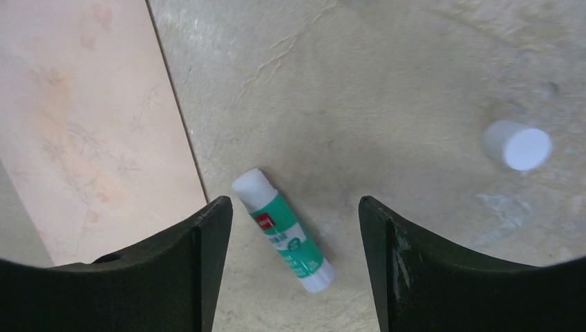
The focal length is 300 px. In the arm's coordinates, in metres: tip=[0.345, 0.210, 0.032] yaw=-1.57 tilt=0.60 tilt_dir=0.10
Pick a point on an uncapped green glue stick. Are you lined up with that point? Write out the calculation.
Uncapped green glue stick: pixel (283, 232)
Going straight down, the gripper lands at: (296, 213)
Gap right in the picture ≈ -0.007 m
Gap up in the picture ≈ -0.008 m
Picture right, in the arm's axes = (cos(yaw), sin(yaw)) = (cos(-1.57), sin(-1.57)) = (0.001, -1.000)
Picture up, in the arm's axes = (-sin(yaw), cos(yaw)) = (1.000, 0.001)
Move = gap right × picture right + gap up × picture up = -0.007 × (0.001, -1.000) + (-0.008) × (1.000, 0.001) = (-0.008, 0.007) m
Goal = tip + move = (0.345, 0.210) + (-0.008, 0.007) = (0.337, 0.217) m
Distance to move = √((-0.008)² + 0.007²) = 0.011 m
Lined up (within 0.02 m)? 0.011 < 0.02, so yes
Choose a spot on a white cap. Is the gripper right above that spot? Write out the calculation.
White cap: pixel (518, 145)
Going straight down, the gripper lands at: (296, 213)
Gap right in the picture ≈ 0.099 m
Gap up in the picture ≈ 0.040 m
Picture right, in the arm's axes = (cos(yaw), sin(yaw)) = (cos(-1.57), sin(-1.57)) = (0.001, -1.000)
Picture up, in the arm's axes = (-sin(yaw), cos(yaw)) = (1.000, 0.001)
Move = gap right × picture right + gap up × picture up = 0.099 × (0.001, -1.000) + 0.040 × (1.000, 0.001) = (0.040, -0.099) m
Goal = tip + move = (0.345, 0.210) + (0.040, -0.099) = (0.385, 0.111) m
Distance to move = √(0.040² + (-0.099)²) = 0.107 m
Lined up (within 0.02 m)? 0.107 ≥ 0.02, so no
